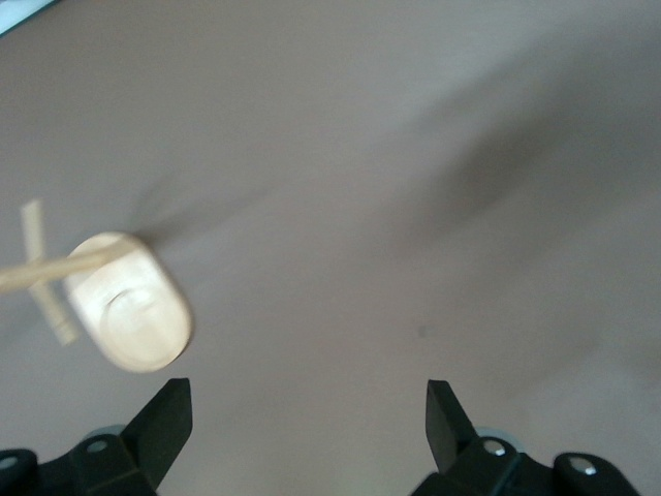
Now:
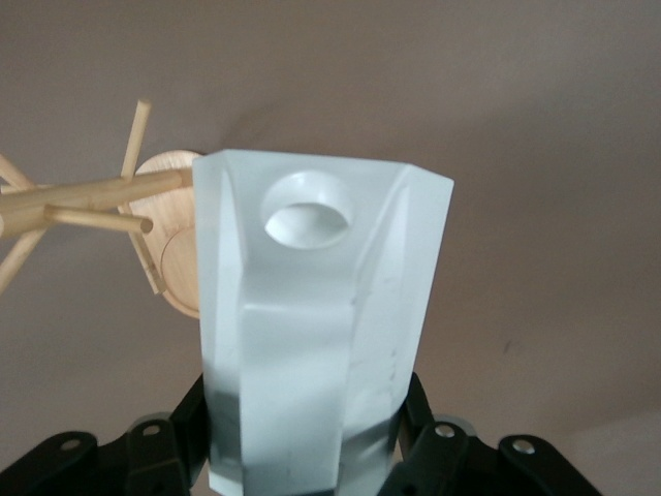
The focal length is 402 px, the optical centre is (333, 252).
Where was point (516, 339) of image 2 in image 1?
[427, 321]
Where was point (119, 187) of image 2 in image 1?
[26, 271]
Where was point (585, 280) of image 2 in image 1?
[468, 254]
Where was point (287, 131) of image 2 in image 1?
[179, 198]
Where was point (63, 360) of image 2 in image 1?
[42, 437]
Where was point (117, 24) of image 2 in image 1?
[32, 154]
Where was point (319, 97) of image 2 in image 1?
[197, 165]
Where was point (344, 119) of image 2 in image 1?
[221, 177]
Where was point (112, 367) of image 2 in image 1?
[85, 433]
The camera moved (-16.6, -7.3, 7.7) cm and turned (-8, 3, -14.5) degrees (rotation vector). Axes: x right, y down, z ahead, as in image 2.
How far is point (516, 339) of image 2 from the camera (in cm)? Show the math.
In image 1: (427, 321)
Lens distortion: small
Corrected for the turn = (427, 321) rotated by (8, -3, 14.5) degrees = (391, 282)
Disparity in x = 391 - 516 = -125 px
Pixels from centre = 391 - 333 = 58 px
Depth = (focal length * move right - pixels from centre * move ahead) / disparity = (402 * (-16.6) - 58 * 7.7) / (-125) = (-6673.2 - 446.6) / (-125) = -7119.8 / (-125) = 57.0 cm
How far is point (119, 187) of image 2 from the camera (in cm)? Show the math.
In image 1: (26, 271)
Lens distortion: small
Corrected for the turn = (26, 271) rotated by (8, -3, 14.5) degrees = (-2, 130)
Disparity in x = -2 - 119 = -121 px
Pixels from centre = -2 - 333 = -335 px
Depth = (focal length * move right - pixels from centre * move ahead) / disparity = (402 * (-16.6) - (-335) * 7.7) / (-121) = (-6673.2 - (-2579.5)) / (-121) = -4093.7 / (-121) = 33.8 cm
